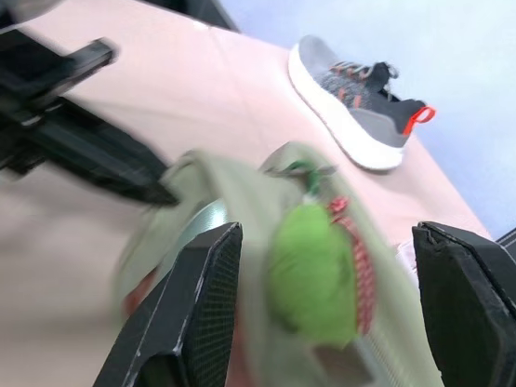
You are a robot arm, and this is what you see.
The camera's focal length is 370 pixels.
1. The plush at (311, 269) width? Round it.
about 0.04 metres
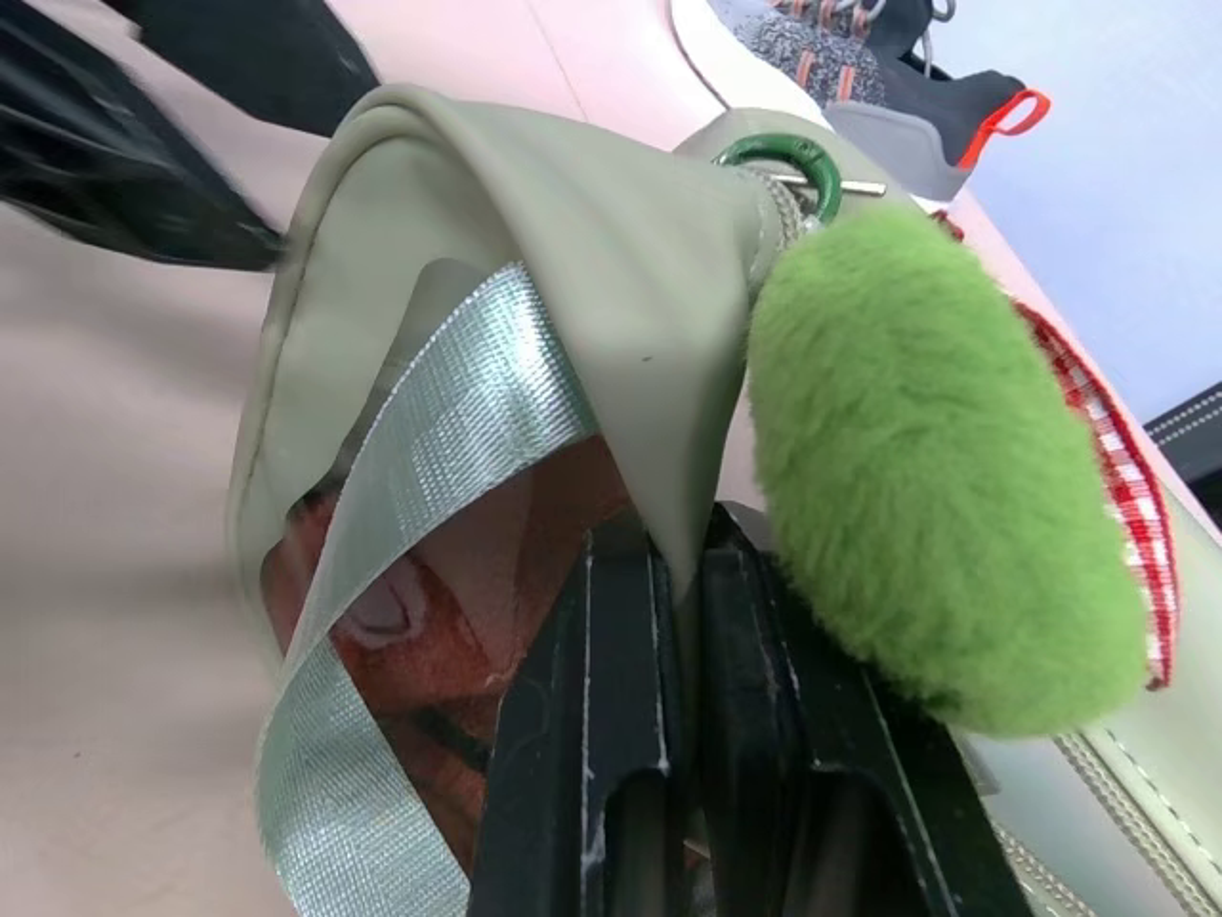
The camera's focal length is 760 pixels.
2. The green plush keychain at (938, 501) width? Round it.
about 0.03 metres
